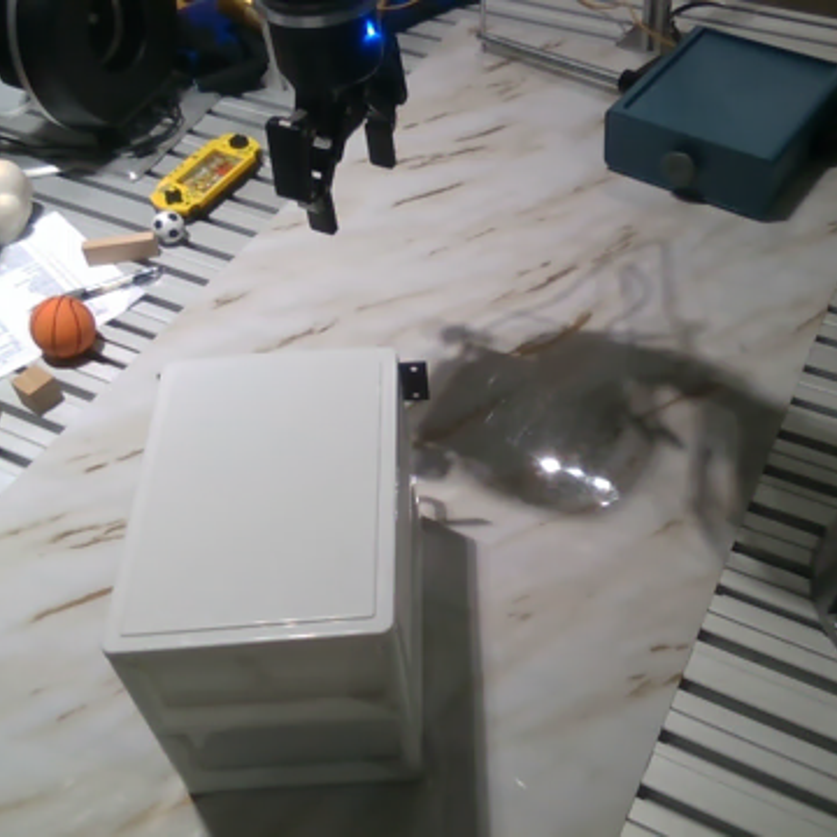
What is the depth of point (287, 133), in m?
0.717
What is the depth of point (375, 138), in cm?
83.9
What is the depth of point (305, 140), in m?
0.724
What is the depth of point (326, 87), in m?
0.719
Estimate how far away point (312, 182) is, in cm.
74.9
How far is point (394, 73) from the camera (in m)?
0.805
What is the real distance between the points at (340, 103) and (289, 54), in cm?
5.3
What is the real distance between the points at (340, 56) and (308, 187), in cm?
9.1
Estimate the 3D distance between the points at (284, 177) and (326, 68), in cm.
8.4
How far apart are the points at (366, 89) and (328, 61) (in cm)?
5.9
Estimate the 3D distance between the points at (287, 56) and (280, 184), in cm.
8.6
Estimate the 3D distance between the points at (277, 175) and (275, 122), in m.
0.040
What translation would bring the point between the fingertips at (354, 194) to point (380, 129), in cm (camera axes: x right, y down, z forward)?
2.0, -5.0, -0.1
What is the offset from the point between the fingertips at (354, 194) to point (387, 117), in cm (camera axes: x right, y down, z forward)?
2.7, -5.5, -1.7
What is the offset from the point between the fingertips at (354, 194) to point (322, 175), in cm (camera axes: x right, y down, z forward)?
-1.4, 0.2, -7.2
